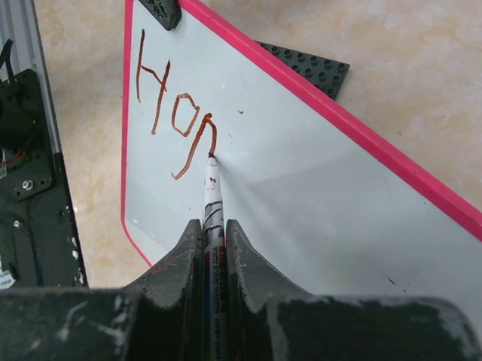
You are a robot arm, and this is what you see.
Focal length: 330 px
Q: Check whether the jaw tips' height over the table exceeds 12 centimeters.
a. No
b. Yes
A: b.
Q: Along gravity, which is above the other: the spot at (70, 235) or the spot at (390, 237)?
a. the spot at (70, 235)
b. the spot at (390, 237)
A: b.
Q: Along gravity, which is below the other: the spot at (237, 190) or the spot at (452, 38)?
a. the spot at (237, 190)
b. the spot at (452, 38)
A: b.
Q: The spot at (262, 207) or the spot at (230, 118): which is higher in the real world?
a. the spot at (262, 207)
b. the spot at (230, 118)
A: b.
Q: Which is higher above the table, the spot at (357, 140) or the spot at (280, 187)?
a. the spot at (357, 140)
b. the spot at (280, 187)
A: a.
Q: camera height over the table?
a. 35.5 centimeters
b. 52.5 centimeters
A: a.
